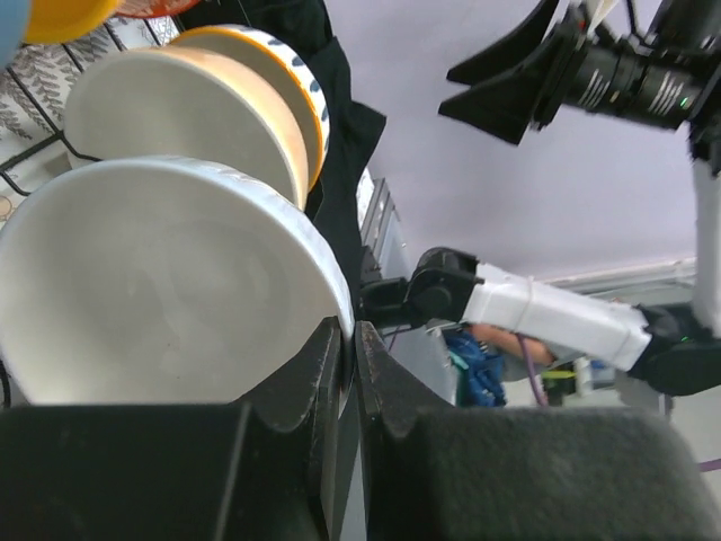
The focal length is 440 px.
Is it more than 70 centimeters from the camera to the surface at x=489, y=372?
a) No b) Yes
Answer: b) Yes
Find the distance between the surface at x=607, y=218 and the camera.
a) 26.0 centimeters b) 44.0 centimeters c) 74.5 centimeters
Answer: c) 74.5 centimeters
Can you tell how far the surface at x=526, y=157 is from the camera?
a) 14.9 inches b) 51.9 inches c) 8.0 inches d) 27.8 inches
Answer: d) 27.8 inches
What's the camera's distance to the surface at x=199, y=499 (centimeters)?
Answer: 3.1 centimeters
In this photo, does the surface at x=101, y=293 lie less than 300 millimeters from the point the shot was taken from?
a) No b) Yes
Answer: b) Yes
